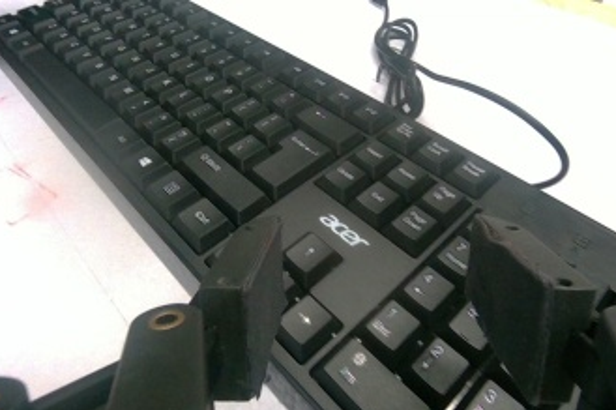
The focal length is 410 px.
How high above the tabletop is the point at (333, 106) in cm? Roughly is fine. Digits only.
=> 2
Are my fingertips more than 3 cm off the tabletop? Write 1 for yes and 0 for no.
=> 1
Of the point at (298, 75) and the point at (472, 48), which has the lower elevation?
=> point at (472, 48)
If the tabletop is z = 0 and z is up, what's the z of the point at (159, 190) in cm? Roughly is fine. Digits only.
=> 2
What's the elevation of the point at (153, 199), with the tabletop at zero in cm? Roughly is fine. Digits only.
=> 2
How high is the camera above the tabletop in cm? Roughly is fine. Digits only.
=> 14
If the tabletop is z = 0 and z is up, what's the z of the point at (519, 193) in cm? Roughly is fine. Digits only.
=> 2
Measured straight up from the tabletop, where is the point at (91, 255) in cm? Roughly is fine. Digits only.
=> 0
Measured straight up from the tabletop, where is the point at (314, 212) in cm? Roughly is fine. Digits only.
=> 2
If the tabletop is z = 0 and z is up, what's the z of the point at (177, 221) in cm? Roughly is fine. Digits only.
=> 2
